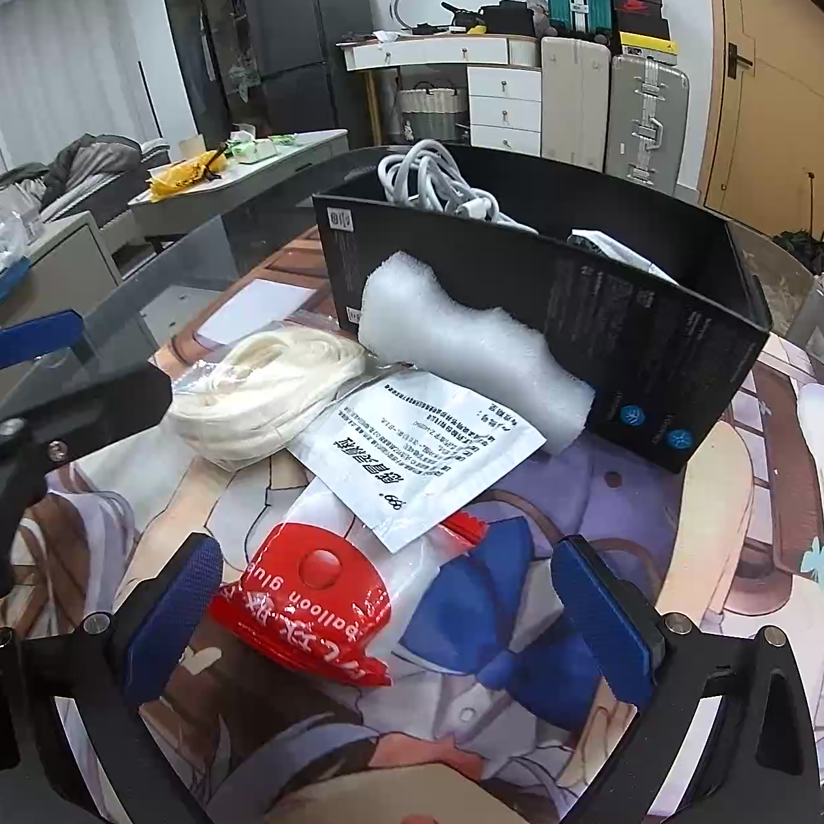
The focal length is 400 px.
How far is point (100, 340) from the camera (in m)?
0.284
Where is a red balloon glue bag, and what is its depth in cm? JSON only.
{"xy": [316, 602], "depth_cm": 9.4}
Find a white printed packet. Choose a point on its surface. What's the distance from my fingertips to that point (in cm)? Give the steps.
Where the fingertips would meet: pixel (391, 538), depth ≈ 12.9 cm
White printed packet: pixel (420, 445), depth ≈ 12.8 cm
Forward = object depth - fingertip depth = 12.8 - 12.9 = -0.1 cm
Right of the fingertips ≈ 0.9 cm
Down from the fingertips ≈ -3.1 cm
Straight-line distance = sqrt(forward^2 + right^2 + down^2) = sqrt((-0.1)^2 + 0.9^2 + (-3.1)^2) = 3.2 cm
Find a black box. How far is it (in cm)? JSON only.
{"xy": [597, 315], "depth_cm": 11.2}
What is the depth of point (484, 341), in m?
0.129
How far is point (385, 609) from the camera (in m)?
0.097
